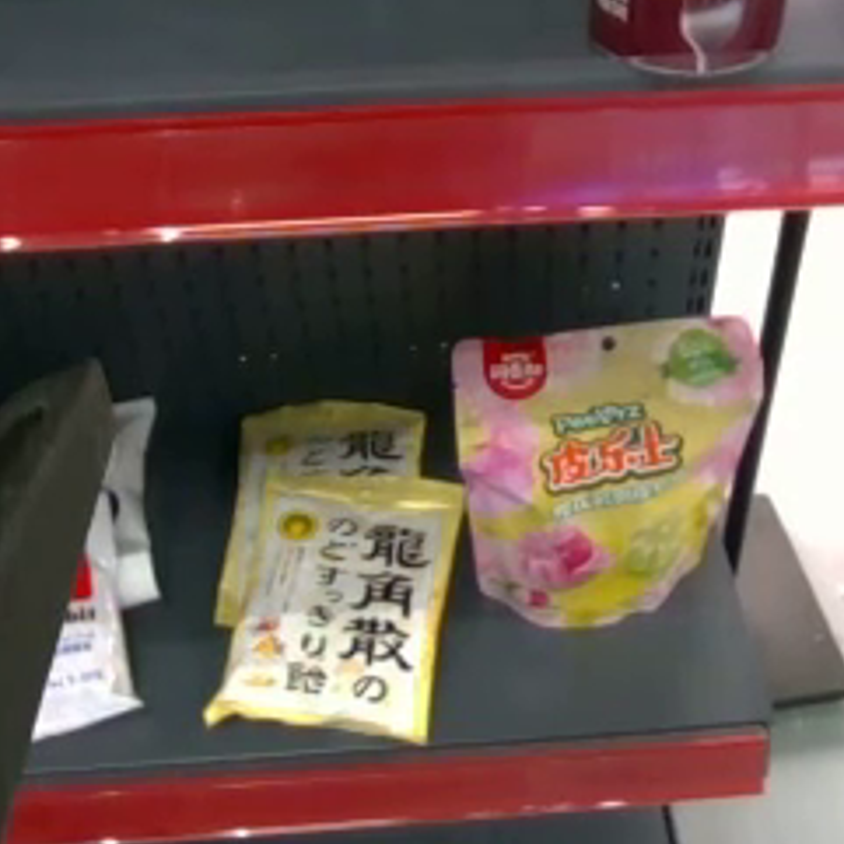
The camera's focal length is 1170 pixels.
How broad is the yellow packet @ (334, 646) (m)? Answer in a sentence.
The real-world width of the yellow packet @ (334, 646) is close to 0.12 meters.
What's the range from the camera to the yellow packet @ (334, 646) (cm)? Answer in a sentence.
The camera is separated from the yellow packet @ (334, 646) by 72 centimeters.
